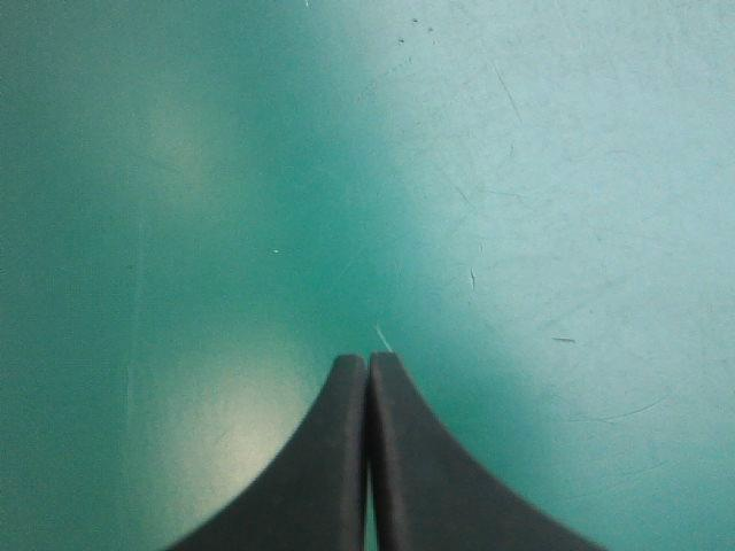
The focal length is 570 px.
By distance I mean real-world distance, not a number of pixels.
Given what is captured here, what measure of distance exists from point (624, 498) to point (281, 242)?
0.202 meters

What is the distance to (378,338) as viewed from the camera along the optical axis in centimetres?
28.6

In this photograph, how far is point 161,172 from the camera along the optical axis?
32.7 centimetres

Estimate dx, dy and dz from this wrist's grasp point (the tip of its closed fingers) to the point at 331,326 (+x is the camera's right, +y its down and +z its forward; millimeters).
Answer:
(-18, 9, 172)

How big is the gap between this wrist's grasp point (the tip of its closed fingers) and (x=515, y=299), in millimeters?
172

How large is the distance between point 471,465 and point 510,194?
0.224m

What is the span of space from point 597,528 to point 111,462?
241mm

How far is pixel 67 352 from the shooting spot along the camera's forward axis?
32.0 centimetres

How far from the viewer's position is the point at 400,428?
8.6 centimetres

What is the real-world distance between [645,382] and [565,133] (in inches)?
4.87

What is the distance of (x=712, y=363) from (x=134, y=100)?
0.333 metres

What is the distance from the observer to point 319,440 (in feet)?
0.274

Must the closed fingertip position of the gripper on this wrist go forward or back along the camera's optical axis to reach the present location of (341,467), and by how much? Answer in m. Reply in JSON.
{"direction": "back", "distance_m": 0.044}

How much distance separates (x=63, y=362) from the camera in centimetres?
31.9

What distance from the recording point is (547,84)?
290mm

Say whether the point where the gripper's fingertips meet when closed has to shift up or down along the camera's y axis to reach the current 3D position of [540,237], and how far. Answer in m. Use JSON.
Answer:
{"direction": "up", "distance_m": 0.037}

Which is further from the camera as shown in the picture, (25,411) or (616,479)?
(25,411)

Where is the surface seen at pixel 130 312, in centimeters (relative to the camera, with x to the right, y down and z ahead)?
(-12.9, 3.6, 31.6)

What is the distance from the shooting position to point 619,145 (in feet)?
0.912

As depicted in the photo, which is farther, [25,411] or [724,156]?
[25,411]

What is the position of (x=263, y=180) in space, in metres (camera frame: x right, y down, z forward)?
(-0.055, -0.037, 0.314)

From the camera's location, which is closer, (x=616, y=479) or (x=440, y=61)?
(x=616, y=479)

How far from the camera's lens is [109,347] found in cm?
31.5

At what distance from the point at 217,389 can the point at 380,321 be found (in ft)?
0.306

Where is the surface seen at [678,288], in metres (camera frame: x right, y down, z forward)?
(0.144, 0.019, 0.263)
